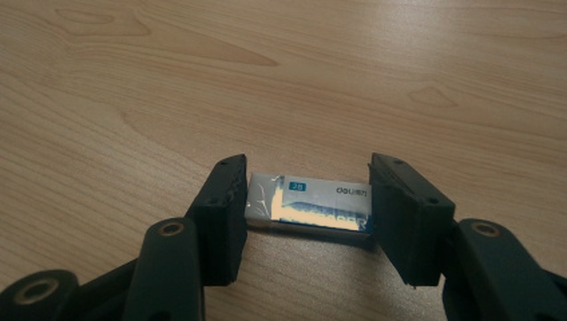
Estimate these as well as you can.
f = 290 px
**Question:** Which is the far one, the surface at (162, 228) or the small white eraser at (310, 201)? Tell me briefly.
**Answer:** The small white eraser at (310, 201), I'd say.

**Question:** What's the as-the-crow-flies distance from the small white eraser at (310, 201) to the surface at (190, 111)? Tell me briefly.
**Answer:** Just about 3 inches.

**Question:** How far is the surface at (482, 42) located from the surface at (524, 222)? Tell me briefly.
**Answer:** About 4 inches apart.

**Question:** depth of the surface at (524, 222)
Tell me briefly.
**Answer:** Somewhere near 4 inches.

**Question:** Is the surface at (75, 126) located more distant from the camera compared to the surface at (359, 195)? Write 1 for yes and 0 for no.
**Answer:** 1

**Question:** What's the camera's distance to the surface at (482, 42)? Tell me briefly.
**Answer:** 6 inches or so.

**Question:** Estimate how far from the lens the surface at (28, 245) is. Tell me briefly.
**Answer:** Its depth is about 4 inches.

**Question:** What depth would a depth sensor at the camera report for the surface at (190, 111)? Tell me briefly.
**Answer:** I'd say 5 inches.

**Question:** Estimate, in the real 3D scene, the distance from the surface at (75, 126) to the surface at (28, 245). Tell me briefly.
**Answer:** Estimated: 2 inches.

